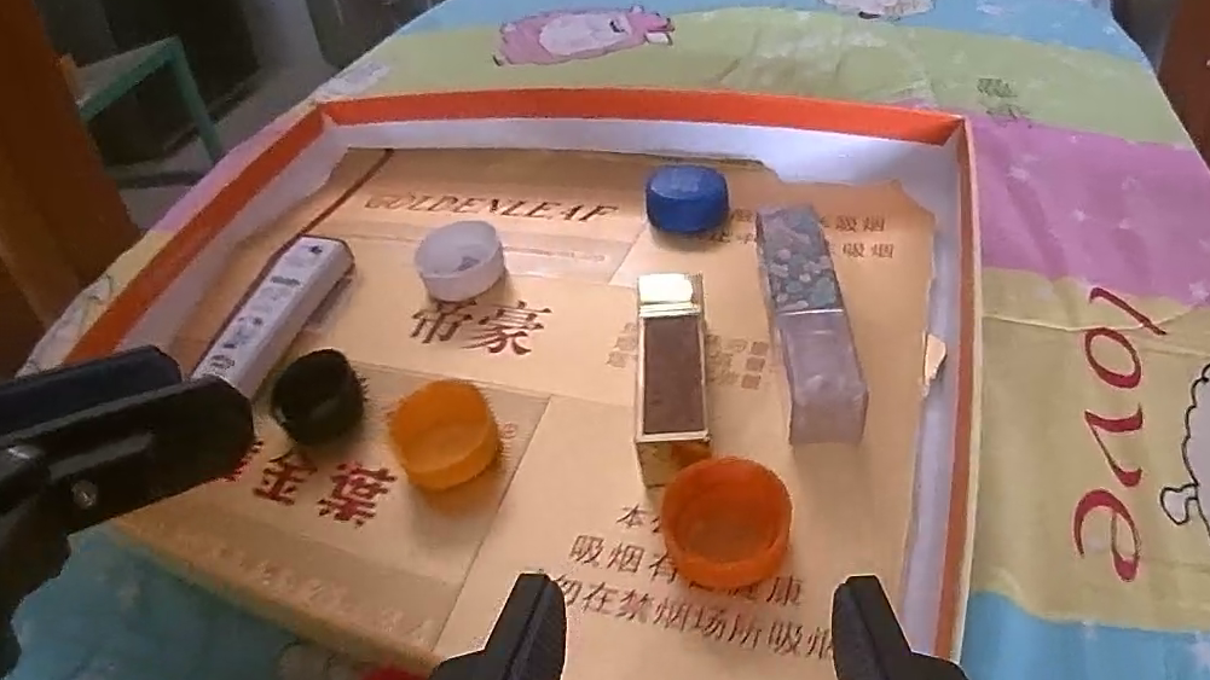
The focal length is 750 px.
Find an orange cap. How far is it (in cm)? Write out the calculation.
Location: (728, 509)
Opposite edges: (661, 523), (789, 523)
Size in the image = 789 − 661 = 128 px
Actual size ≈ 2.9 cm
Distance from the camera = focal length × actual size / size in the image = 750 × 2.9 / 128 = 17.0 cm
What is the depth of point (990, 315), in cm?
22.6
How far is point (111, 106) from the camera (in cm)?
176.9
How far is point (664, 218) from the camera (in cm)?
25.7
